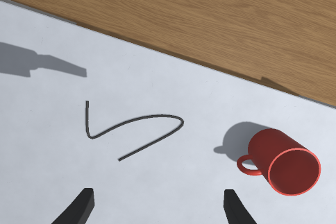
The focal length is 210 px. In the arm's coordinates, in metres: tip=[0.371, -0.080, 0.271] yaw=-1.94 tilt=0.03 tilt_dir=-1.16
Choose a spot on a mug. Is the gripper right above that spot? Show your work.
Mug: at (287, 168)
Spot straight below the gripper: (166, 103)
Offset right in the image ≈ 0.237 m
Offset up in the image ≈ -0.125 m
Image right, in the arm's axes = (cos(yaw), sin(yaw)) = (cos(-1.94), sin(-1.94)) = (-0.361, -0.933)
Image up, in the arm's axes = (-sin(yaw), cos(yaw)) = (0.933, -0.361)
Move = offset right × image right + offset up × image up = 0.237 × (-0.361, -0.933) + (-0.125) × (0.933, -0.361) = (-0.202, -0.176) m
Goal = tip + move = (0.371, -0.080) + (-0.202, -0.176) = (0.169, -0.256) m
Length of the move = √((-0.202)² + (-0.176)²) = 0.268 m
Lined up (within 0.02 m)? 0.268 ≥ 0.02, so no
